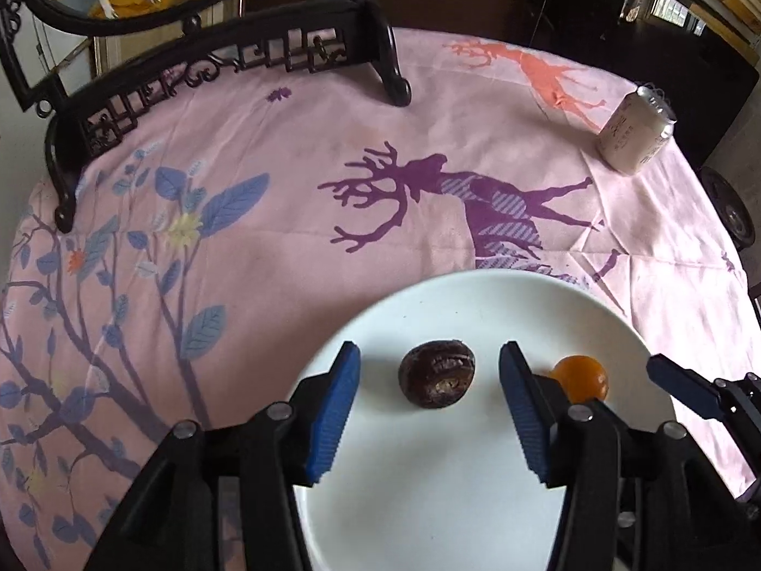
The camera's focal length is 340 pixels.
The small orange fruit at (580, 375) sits 0.171 m from the camera.
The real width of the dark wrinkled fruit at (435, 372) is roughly 0.039 m.
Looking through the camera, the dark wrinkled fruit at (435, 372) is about 0.160 m away.
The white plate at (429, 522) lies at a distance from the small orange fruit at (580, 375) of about 0.121 m.
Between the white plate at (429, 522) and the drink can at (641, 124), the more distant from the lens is the drink can.
